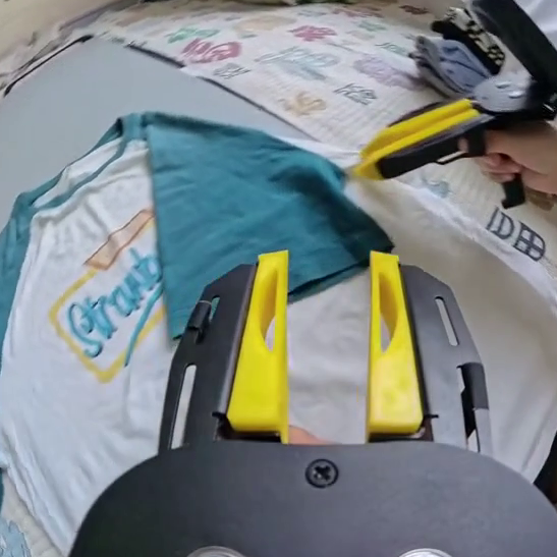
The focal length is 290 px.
Determine whether the surface at (153, 422) is positioned at a distance of less than 0.6 m from the camera. Reply YES or NO.
YES

I need to know which of the surface at (351, 366) and the surface at (212, 2) is farther from the camera.
The surface at (212, 2)

Find out if the surface at (451, 67) is farther than 0.27 m from the camera
Reply YES or NO.
YES

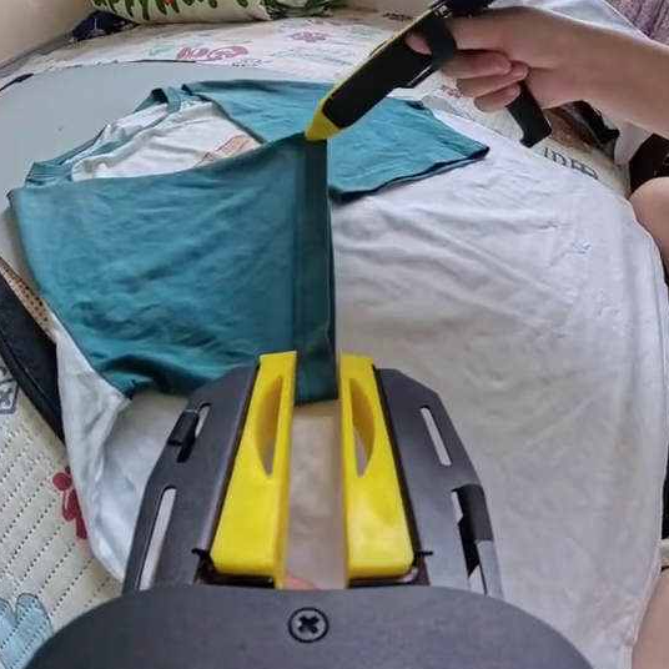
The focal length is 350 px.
Determine whether the surface at (396, 297) is positioned at a distance of less than 0.2 m from the camera. Reply YES or NO.
NO

I need to know which of the surface at (50, 95) and the surface at (577, 587) is farther from the camera.
The surface at (50, 95)

Find out if the surface at (307, 457) is farther than 0.1 m from the camera
Reply YES or NO.
YES

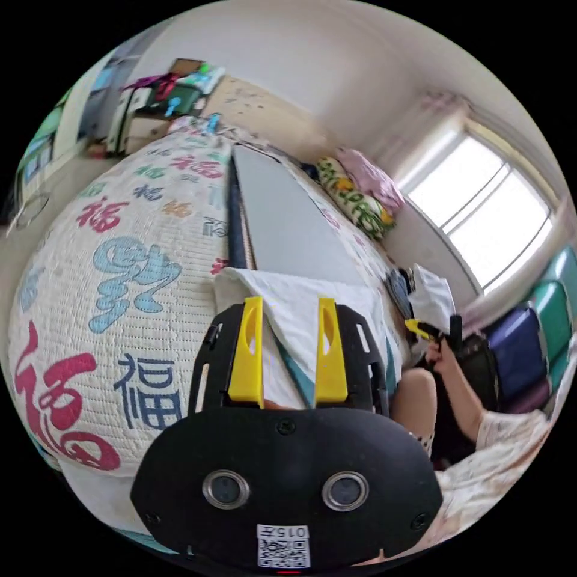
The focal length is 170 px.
Determine whether the surface at (341, 425) is positioned at a distance of less than 0.03 m from the camera. Reply YES or NO.
NO

I need to know which of the surface at (390, 181) and the surface at (311, 363) is farther from the camera.
The surface at (390, 181)

Find out if the surface at (194, 261) is farther than 0.8 m from the camera
Reply YES or NO.
NO

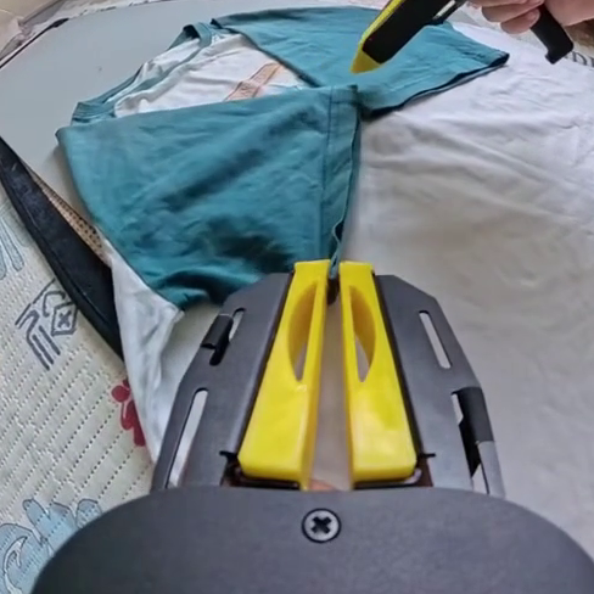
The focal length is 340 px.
Determine whether the surface at (135, 265) is positioned at a distance of less than 0.1 m from the camera. Reply YES or NO.
NO

I need to know which of the surface at (251, 6) and the surface at (199, 308) is farther from the camera.
The surface at (251, 6)

Find out if the surface at (306, 1) is farther than 0.4 m from the camera
Reply YES or NO.
YES

